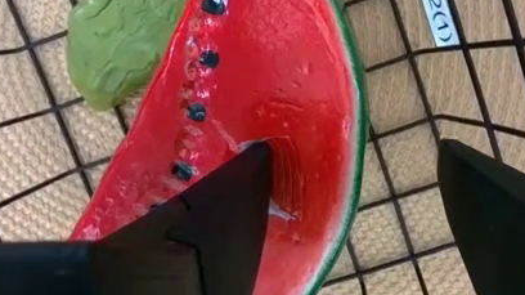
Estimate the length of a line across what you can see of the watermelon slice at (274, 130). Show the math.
Physical size ≈ 5.8 cm
Edges: (155, 72), (360, 172)
Size in the image = √((360 − 155)² + (172 − 72)²) = 228 px
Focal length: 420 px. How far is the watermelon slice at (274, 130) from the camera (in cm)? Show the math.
Depth = focal length × physical size / size in the image = 420 × 5.8 / 228 = 10.7 cm
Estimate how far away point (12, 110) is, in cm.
18.3
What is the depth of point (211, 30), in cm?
10.4
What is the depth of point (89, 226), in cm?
11.4
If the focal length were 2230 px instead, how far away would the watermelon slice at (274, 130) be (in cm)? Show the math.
Depth = focal length × physical size / size in the image = 2230 × 5.8 / 228 = 56.7 cm
